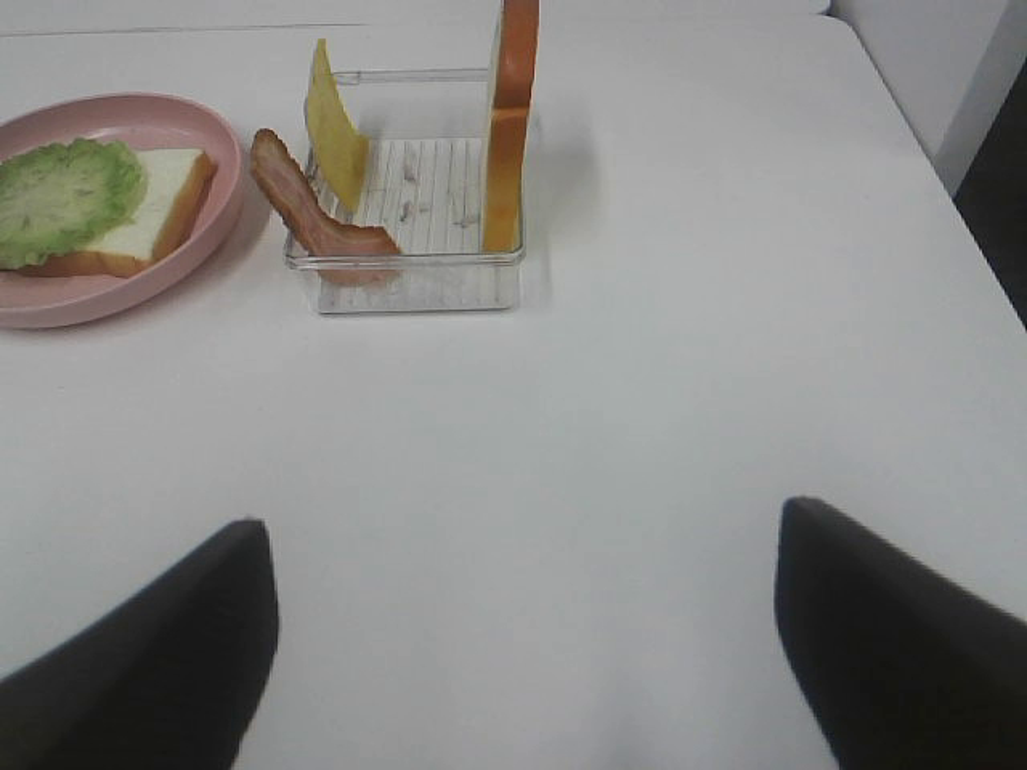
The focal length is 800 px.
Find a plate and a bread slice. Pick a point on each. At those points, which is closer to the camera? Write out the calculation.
Plate: pixel (148, 121), depth ≈ 57.7 cm
Bread slice: pixel (137, 244), depth ≈ 48.1 cm
Comparison: 48.1 < 57.7
Closer to the camera: bread slice
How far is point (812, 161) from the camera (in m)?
0.557
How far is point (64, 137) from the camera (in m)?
0.571
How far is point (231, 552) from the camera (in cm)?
10.3
